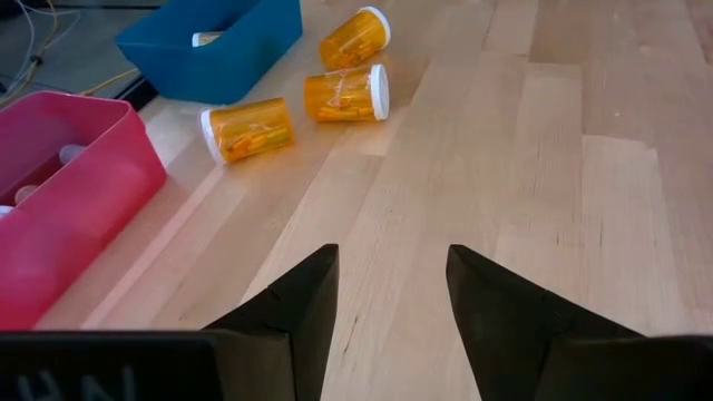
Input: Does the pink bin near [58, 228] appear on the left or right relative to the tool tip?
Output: left
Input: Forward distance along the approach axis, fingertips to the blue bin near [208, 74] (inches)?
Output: 10.8 inches
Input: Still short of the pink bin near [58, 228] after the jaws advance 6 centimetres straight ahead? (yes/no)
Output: yes
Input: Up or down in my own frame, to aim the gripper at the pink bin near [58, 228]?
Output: down
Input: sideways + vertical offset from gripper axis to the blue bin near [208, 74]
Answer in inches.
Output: left 6.2 inches, up 2.2 inches
